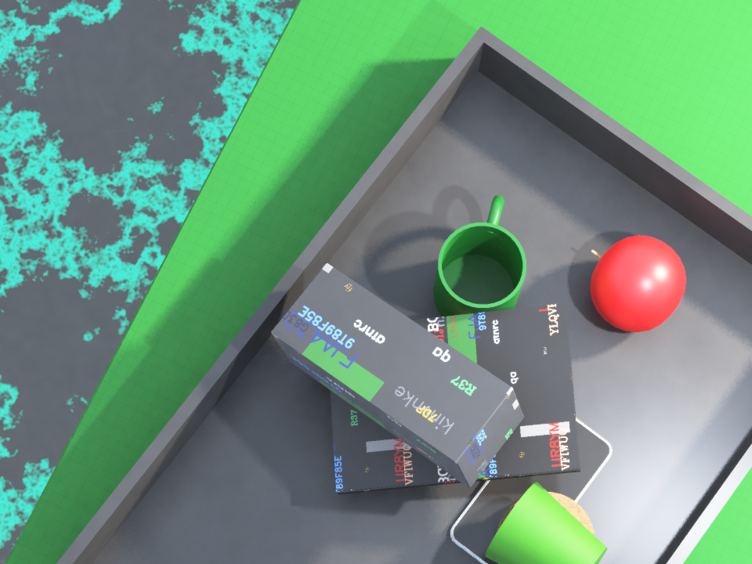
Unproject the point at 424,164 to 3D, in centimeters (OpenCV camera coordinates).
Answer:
(4.2, -10.3, 172.1)

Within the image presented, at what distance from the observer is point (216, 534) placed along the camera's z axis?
64.56 inches

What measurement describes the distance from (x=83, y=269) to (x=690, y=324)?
43.40 inches

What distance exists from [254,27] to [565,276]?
1072 millimetres

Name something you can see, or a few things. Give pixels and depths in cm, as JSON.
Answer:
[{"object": "box", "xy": [399, 374], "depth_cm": 152.9}]

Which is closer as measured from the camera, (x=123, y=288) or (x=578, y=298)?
(x=578, y=298)

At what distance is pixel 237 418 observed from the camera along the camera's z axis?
166.4 cm

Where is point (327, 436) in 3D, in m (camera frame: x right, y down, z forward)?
(-0.042, 0.131, 1.661)

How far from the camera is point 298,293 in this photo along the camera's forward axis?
1.666 m

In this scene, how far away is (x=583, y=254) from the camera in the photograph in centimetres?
170.3

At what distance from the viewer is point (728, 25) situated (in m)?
1.760

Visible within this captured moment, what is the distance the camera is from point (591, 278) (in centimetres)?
169.8

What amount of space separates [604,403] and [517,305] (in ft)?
0.371

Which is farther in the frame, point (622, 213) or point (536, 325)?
point (622, 213)

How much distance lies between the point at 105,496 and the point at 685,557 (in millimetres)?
485

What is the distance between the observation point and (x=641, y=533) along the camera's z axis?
64.74 inches

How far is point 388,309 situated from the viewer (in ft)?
5.093

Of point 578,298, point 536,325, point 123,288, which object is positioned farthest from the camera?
point 123,288
